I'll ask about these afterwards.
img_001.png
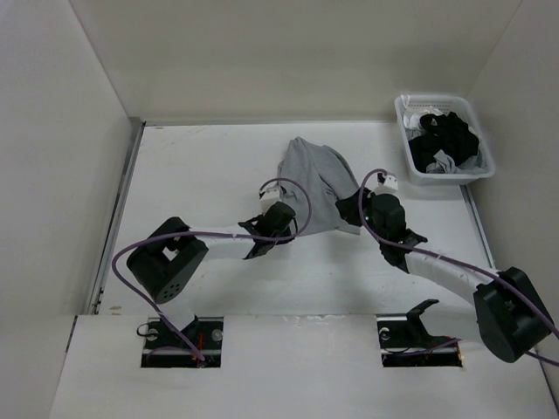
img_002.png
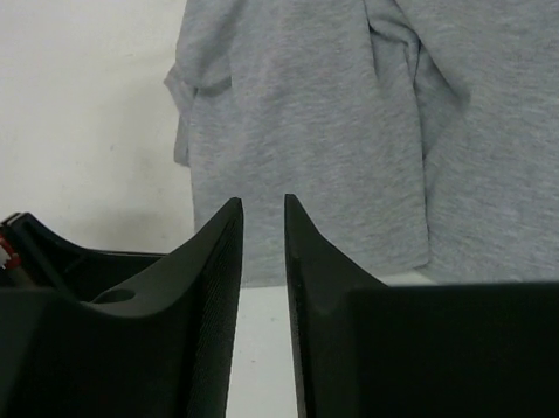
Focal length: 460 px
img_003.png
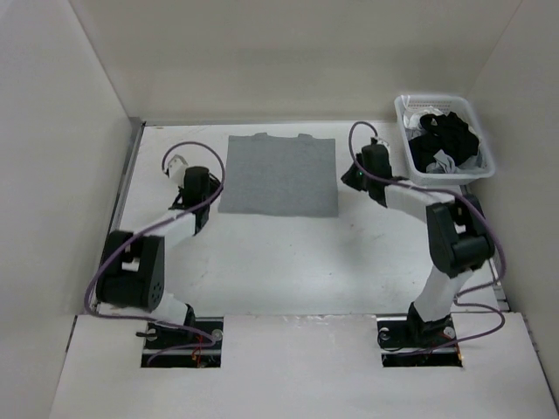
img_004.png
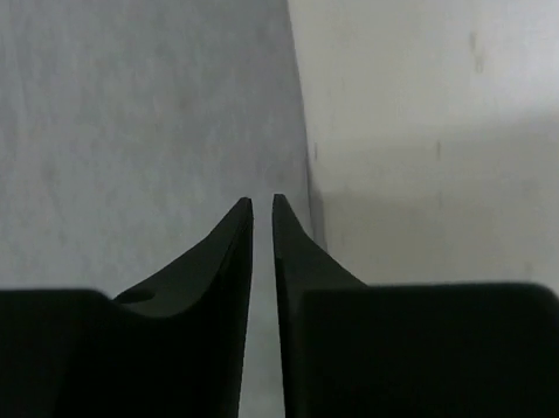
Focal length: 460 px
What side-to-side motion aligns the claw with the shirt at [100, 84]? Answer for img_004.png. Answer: Left by 10 cm.
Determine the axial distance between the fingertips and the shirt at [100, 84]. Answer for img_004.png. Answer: Approximately 12 cm.
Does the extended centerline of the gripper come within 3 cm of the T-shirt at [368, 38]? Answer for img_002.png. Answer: No.
